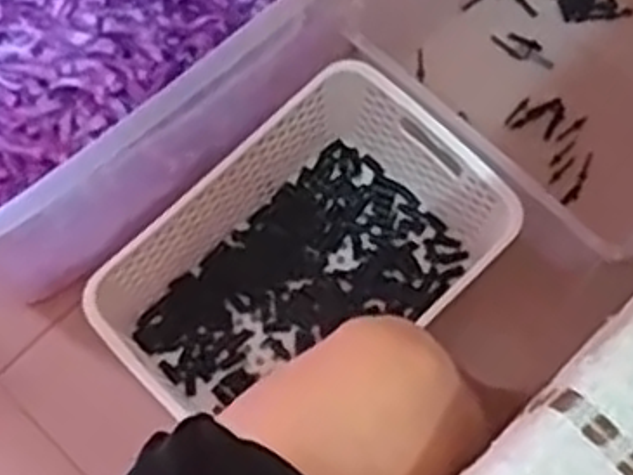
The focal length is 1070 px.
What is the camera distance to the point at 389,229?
945mm

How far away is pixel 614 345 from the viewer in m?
0.41

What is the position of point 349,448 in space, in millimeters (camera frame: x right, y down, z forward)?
(14, 90, 455)

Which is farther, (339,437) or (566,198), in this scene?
(566,198)

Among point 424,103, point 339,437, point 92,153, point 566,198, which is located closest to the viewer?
point 339,437

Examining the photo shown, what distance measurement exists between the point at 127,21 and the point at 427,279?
340 millimetres

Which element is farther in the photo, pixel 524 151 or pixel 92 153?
pixel 524 151

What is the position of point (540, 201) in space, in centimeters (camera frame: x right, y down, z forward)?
(17.3, -2.7, 83.5)

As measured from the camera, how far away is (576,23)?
1.01m

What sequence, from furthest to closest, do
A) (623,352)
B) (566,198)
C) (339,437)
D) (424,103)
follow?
(566,198) → (424,103) → (339,437) → (623,352)

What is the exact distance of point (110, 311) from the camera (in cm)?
85.3

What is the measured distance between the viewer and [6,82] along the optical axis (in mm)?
872

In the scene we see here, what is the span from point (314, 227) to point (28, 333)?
0.26 meters

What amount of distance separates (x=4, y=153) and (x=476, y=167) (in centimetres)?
38.7

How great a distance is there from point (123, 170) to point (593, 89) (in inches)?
17.21

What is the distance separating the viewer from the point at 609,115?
982 millimetres

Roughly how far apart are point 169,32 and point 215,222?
17.1 cm

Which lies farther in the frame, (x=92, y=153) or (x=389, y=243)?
(x=389, y=243)

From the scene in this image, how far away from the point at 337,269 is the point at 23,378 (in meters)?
0.29

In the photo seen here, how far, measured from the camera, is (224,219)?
0.92 meters

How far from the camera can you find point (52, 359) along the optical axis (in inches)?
35.84

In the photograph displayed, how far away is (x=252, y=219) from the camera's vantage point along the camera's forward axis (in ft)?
3.10

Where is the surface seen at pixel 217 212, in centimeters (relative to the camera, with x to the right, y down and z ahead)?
(-8.4, -2.1, 90.5)
